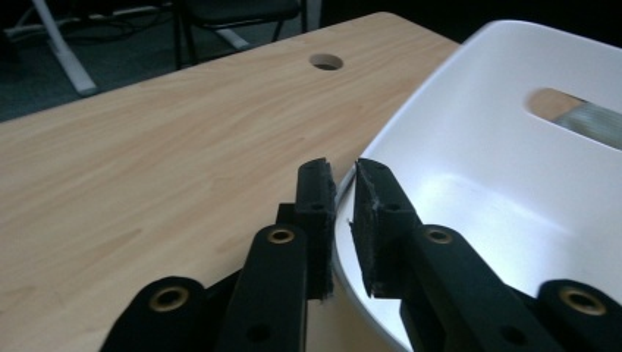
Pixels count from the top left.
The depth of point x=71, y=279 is 217mm.
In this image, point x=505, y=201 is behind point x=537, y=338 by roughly 240mm.
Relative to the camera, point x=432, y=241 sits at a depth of 69mm.
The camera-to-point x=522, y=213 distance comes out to 280mm.
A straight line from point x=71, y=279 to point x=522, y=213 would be 360mm long.
